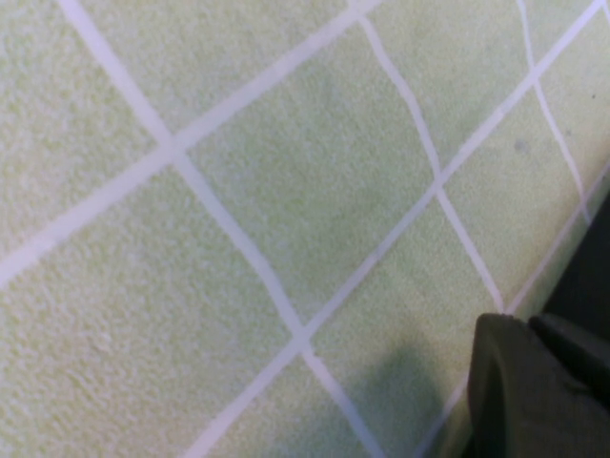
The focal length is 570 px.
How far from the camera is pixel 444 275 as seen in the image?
0.125m

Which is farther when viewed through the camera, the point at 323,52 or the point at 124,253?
the point at 323,52

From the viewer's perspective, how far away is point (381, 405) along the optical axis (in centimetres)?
11.3

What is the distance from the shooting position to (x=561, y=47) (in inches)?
6.03

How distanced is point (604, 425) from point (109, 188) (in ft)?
0.241

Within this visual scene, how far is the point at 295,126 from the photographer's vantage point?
0.100 m

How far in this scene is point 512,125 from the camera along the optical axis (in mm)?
140

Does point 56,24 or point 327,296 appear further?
point 327,296

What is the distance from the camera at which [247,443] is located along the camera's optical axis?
3.72 inches

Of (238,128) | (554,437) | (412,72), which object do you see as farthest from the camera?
(412,72)

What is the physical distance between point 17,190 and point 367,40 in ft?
0.225

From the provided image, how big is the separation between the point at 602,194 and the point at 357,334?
0.326 ft

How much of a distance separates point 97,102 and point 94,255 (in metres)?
0.021

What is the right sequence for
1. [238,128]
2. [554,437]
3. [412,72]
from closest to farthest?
1. [554,437]
2. [238,128]
3. [412,72]

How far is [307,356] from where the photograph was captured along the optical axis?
102mm

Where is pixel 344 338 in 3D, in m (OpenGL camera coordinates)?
(0.008, -0.019, -0.107)

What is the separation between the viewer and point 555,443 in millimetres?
70

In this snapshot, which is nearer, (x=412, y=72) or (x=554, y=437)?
(x=554, y=437)

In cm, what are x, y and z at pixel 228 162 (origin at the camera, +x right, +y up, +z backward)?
(-1.2, 1.2, -9.2)

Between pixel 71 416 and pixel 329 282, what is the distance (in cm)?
4.7

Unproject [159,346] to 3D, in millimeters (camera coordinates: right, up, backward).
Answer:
(-21, -16, -85)

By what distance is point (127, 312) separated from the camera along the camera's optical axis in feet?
0.269
